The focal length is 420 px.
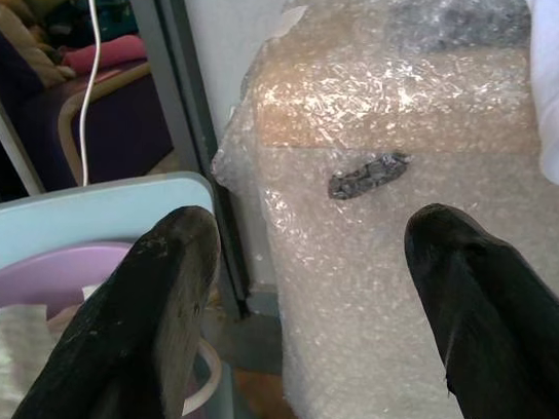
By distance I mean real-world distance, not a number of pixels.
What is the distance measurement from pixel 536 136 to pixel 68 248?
0.543 meters

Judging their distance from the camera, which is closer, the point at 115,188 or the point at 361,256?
the point at 361,256

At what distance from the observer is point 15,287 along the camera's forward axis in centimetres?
53.1

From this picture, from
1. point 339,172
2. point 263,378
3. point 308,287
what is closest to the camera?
point 339,172

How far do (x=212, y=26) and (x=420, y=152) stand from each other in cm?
67.7

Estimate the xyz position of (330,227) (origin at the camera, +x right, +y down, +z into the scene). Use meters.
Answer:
(0.034, 0.012, 0.284)

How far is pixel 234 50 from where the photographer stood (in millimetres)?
816

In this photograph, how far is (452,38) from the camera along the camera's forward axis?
8.97 inches

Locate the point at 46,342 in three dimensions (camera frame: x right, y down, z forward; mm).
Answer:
(-248, 142, 450)

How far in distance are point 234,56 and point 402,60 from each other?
0.645 meters

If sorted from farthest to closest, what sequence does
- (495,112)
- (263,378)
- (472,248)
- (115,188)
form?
(263,378) → (115,188) → (495,112) → (472,248)

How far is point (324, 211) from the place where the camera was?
0.281m

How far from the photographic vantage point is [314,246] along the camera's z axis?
0.296 metres

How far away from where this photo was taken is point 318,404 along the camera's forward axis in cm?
37.0

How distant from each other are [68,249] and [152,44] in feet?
1.444

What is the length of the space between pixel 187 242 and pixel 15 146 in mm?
1394

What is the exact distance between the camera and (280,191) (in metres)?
0.295

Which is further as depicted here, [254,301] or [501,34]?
[254,301]

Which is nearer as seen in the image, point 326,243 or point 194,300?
point 194,300

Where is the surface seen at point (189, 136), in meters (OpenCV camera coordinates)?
(-0.189, -0.155, 0.880)

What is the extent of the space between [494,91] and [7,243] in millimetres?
605

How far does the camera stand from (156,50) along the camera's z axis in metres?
0.797

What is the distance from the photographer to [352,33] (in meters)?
0.253
